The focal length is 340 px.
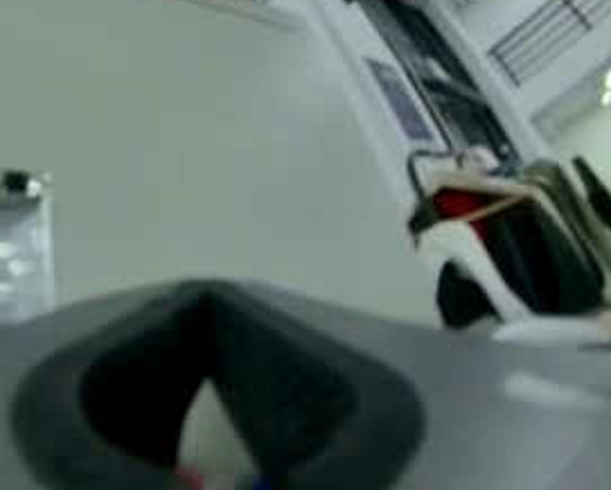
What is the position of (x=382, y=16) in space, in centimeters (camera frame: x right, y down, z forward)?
(99.6, -238.4, 327.1)

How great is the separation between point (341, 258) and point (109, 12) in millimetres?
205

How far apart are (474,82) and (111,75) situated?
5.770m

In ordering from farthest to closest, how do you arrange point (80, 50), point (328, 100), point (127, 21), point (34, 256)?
point (328, 100) → point (127, 21) → point (80, 50) → point (34, 256)

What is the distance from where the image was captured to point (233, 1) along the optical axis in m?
0.226

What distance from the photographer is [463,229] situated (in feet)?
2.477

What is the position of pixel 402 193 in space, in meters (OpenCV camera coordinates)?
(0.330, -0.162, 1.193)

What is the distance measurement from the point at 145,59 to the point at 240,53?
0.079m

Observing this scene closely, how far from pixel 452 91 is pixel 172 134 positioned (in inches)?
151.30

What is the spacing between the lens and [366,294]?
0.719ft

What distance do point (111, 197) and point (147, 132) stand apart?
0.041 m

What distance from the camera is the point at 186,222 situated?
150 mm

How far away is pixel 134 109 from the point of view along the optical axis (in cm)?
14.3

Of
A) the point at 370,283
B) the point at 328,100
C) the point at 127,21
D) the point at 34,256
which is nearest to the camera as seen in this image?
the point at 34,256

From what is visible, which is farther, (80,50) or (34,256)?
(80,50)

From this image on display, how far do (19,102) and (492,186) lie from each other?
3.478 ft

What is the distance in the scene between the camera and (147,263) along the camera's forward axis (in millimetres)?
133

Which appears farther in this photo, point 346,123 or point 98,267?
point 346,123

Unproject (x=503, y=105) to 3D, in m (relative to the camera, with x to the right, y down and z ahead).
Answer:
(2.952, -1.745, 4.591)

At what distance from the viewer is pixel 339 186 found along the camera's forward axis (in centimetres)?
23.4

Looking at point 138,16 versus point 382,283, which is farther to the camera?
point 382,283

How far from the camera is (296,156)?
0.702ft

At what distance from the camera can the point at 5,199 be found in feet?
0.316
